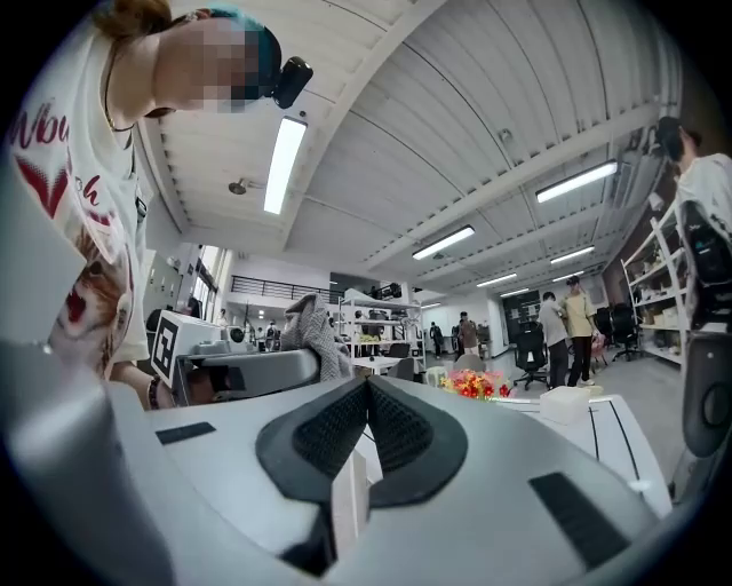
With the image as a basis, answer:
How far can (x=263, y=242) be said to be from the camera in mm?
3033

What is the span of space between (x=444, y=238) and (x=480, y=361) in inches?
77.33

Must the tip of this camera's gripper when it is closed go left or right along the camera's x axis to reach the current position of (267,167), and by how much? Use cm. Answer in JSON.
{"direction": "left", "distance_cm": 119.1}

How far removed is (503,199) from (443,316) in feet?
12.987

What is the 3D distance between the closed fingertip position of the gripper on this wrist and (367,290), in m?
6.070

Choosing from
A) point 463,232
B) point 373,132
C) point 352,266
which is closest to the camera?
point 373,132

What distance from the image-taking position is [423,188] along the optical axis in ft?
6.775

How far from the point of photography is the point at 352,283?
19.807 ft

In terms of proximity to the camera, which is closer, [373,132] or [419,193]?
[373,132]

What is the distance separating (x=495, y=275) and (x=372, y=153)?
212.74 inches

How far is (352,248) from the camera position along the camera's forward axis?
3.650 meters

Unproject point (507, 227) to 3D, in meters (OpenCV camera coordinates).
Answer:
(2.716, -1.248, 2.741)

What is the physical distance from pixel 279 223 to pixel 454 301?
17.078 feet

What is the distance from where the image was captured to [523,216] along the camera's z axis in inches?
93.37

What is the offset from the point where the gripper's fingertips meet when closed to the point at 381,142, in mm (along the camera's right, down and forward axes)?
(135, -1581, 1347)

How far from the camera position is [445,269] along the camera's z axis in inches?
179.19

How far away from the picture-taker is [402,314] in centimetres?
417.5

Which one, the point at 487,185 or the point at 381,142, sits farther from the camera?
the point at 487,185

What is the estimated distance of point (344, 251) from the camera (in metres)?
3.762

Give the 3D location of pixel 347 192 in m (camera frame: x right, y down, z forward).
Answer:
(-0.296, -1.328, 2.147)

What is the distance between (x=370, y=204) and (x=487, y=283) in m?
4.290

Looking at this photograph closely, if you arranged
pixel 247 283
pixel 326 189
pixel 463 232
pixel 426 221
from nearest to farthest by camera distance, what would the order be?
pixel 326 189 < pixel 463 232 < pixel 426 221 < pixel 247 283

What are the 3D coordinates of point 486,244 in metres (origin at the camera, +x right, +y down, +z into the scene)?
(2.661, -1.048, 3.392)

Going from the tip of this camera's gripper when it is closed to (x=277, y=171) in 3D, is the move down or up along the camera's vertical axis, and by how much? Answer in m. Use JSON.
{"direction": "up", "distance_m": 1.187}

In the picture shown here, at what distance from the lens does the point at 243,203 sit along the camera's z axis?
207.4 centimetres

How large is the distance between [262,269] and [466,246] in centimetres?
611.1

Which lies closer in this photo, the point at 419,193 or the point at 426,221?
the point at 419,193
